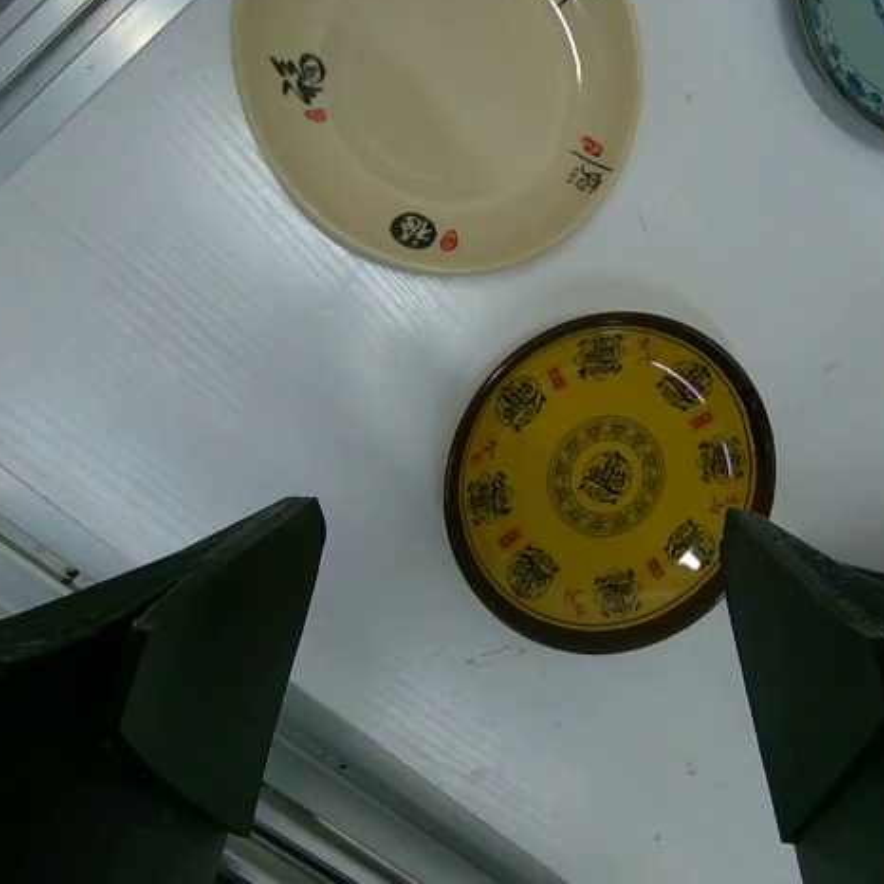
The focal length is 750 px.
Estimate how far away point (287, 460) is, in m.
0.30
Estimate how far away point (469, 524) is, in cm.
31.1
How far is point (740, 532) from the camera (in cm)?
13.4
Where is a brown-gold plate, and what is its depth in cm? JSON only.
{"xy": [607, 448], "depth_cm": 33.0}
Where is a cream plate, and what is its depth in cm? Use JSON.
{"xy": [442, 120], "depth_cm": 28.8}
